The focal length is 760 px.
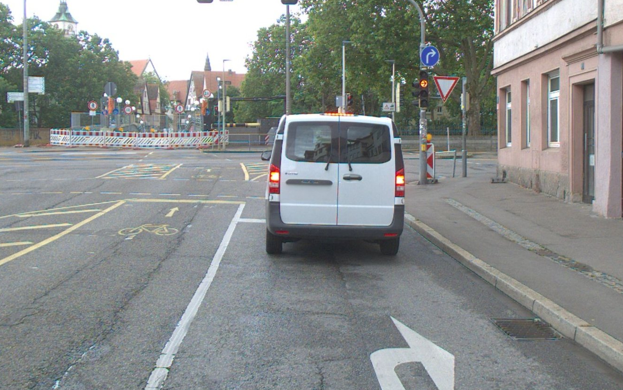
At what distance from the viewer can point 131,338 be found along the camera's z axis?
6.21 meters

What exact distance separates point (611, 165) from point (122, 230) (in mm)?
9148

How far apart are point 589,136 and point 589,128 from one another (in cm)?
46

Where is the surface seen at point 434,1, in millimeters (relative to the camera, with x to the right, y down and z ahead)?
(9742, -14681, 59290)

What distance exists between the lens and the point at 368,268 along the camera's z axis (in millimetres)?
9608

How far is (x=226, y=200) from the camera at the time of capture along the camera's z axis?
17891 mm

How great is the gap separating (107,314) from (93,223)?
7.05 metres

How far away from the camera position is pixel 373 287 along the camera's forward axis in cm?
837

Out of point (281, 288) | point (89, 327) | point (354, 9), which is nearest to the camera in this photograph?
point (89, 327)

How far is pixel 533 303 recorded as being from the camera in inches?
290

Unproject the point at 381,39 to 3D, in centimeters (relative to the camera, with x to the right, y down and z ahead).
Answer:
(433, -910, 4598)

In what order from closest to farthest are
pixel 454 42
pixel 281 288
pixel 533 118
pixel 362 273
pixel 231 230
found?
pixel 281 288 → pixel 362 273 → pixel 231 230 → pixel 533 118 → pixel 454 42

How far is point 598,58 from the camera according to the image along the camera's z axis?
15.0m

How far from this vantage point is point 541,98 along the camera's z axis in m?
19.2

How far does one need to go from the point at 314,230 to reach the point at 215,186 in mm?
12595

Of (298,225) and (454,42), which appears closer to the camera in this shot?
(298,225)

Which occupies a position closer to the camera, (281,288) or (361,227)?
(281,288)

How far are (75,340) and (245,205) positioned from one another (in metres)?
10.9

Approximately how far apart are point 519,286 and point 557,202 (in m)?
9.75

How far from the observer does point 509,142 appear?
24061 millimetres

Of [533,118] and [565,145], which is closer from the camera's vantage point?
[565,145]

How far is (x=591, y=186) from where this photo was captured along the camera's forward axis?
16261 millimetres

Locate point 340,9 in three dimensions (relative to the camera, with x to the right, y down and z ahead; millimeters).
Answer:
(1891, -11767, 49993)
